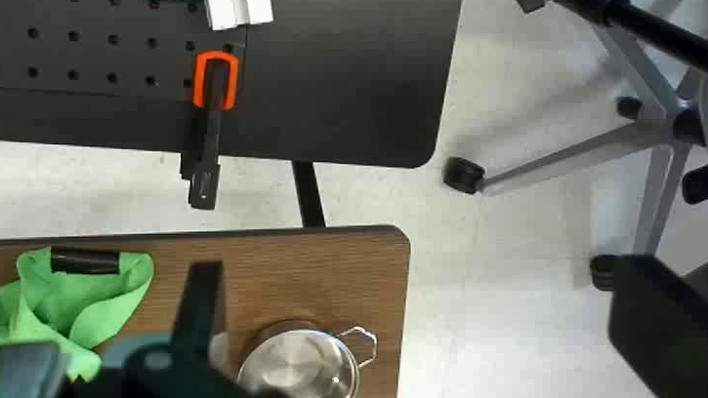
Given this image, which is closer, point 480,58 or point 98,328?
point 98,328

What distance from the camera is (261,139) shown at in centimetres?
53.0

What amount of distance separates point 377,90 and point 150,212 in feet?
2.50

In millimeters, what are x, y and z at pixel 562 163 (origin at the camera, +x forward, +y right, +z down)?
(1244, 351, -60)

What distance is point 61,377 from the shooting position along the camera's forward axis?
0.11 m

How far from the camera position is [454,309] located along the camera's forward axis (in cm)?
141.9

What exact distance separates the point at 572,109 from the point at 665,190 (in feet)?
0.70

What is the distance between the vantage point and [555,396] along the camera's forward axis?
1.53m

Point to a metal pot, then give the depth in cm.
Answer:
(302, 371), 58.6 cm

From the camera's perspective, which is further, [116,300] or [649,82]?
[649,82]

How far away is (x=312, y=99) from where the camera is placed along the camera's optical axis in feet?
1.74

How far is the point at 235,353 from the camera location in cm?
57.7

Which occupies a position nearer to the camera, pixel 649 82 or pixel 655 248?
pixel 649 82

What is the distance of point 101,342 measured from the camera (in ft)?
1.79

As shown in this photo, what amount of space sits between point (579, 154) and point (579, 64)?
7.68 inches

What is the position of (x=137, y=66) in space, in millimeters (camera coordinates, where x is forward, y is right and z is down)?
(481, -148, -91)

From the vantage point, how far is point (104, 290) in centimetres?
52.2

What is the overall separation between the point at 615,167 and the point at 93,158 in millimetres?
960
